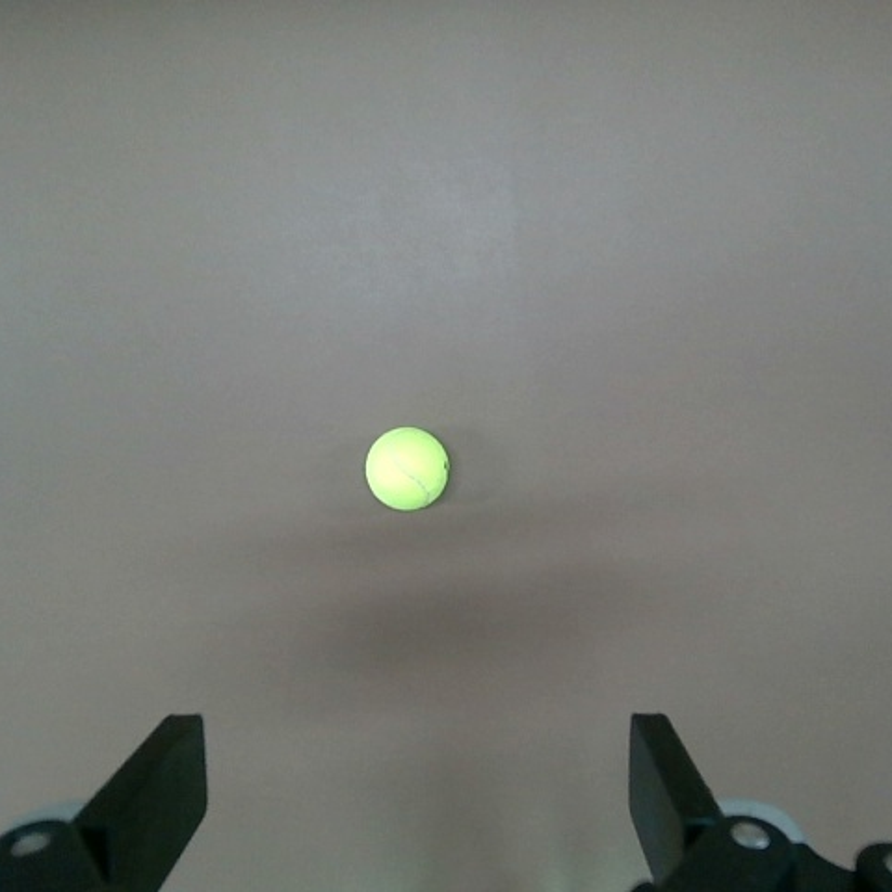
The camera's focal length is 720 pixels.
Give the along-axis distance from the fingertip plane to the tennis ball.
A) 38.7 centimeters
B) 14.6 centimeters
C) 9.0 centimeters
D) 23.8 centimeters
A
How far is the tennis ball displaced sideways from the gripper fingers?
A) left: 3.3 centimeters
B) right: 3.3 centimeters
A
